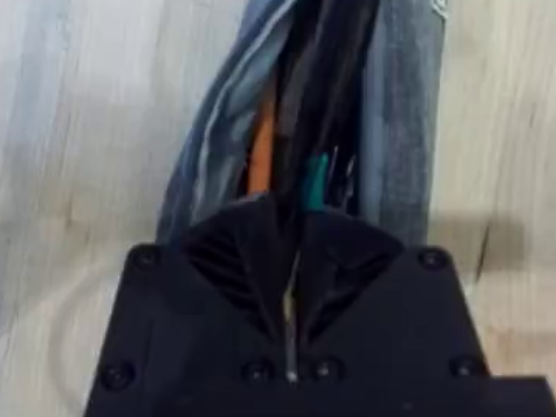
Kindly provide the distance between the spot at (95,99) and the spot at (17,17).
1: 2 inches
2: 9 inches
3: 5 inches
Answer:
1: 2 inches
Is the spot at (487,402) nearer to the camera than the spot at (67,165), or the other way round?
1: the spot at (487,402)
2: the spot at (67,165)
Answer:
1: the spot at (487,402)
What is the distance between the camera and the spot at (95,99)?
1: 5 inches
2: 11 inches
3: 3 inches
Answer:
2: 11 inches
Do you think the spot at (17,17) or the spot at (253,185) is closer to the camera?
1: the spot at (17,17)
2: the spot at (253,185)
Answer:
2: the spot at (253,185)
